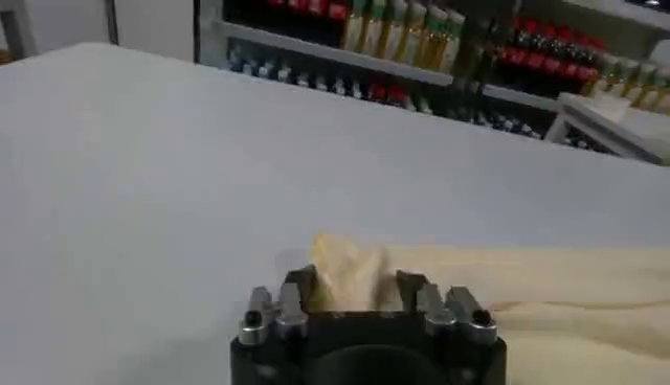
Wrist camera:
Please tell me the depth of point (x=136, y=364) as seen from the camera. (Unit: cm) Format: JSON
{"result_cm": 16.1}

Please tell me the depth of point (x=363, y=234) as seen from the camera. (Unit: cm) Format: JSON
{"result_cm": 26.5}

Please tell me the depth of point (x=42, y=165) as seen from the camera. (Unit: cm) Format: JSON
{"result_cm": 25.4}

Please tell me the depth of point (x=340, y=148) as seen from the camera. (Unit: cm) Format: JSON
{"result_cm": 36.9}

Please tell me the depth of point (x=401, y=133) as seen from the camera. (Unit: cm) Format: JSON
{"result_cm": 43.3}

